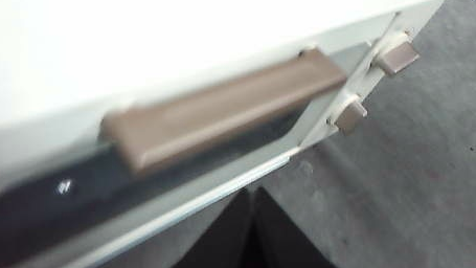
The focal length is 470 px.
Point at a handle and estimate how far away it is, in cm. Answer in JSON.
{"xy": [154, 135], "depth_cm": 19.6}
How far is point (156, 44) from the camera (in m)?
0.21
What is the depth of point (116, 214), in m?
0.29
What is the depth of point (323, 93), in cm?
26.2
